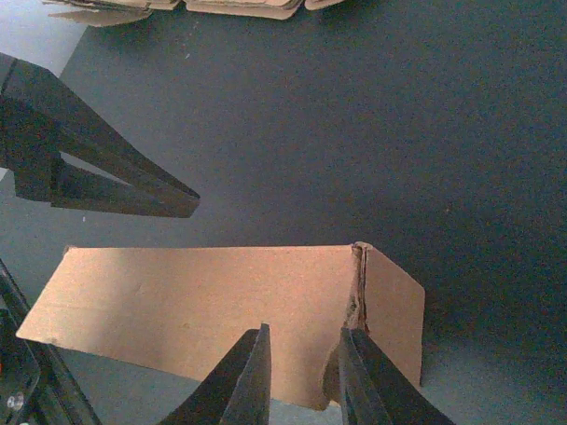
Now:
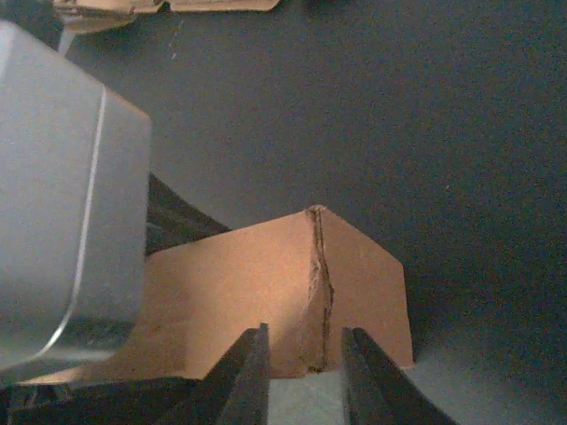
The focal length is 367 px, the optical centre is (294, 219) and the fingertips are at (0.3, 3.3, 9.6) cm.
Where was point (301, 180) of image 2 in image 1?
[310, 190]
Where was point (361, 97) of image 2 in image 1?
[371, 112]
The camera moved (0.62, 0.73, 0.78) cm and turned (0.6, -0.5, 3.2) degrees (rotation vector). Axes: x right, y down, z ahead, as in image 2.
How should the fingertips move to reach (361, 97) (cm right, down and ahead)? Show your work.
In image 1: (371, 112)
Lens distortion: small
With the camera's turn undone = (371, 112) rotated by (-0.6, 0.5, -3.2) degrees = (368, 112)
Shift in y = 112 - 97 = 15 px
Pixels from centre = 112 - 219 = -107 px
Depth = (focal length * move down - pixels from centre * move ahead) / shift = (367 * 0.73 - (-107) * 0.78) / 15 = (267.91 - (-83.46)) / 15 = 351.37 / 15 = 23.4 cm
Right of the camera = (x - centre x) * depth / focal length = (361 - 294) * 23.4 / 367 = 4.3 cm
Down from the camera = (y - centre y) * depth / focal length = (97 - 219) * 23.4 / 367 = -7.8 cm
From the fingertips = (right, down, depth) - fingertips = (4.3, -7.8, 23.4) - (0.3, 3.3, 9.6) = (4.0, -11.1, 13.8) cm
Between the fingers? no
